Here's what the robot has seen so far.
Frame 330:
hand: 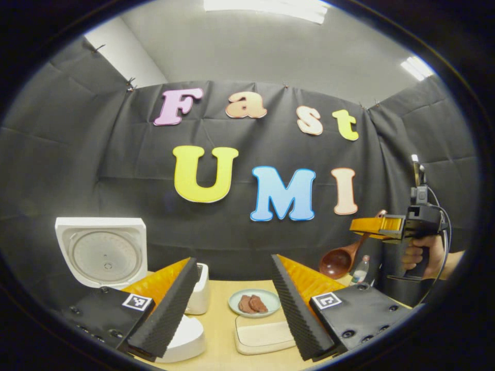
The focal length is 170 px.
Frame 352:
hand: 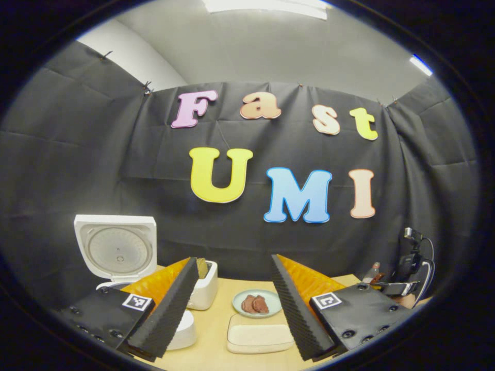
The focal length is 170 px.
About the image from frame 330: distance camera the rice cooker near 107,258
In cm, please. 27.4 centimeters
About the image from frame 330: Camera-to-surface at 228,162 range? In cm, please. 88.3 centimeters
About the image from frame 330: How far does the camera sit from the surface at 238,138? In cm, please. 91.4 centimeters
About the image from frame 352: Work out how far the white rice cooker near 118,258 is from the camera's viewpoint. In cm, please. 34.2 centimeters
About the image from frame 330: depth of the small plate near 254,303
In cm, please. 51.3 centimeters
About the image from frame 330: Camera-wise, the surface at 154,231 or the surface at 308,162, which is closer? The surface at 154,231
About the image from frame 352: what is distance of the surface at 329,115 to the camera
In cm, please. 91.0 centimeters
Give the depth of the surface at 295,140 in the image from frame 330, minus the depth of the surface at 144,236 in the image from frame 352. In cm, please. 54.2 centimeters
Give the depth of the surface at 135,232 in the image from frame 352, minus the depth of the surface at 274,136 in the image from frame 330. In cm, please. -55.6 centimeters
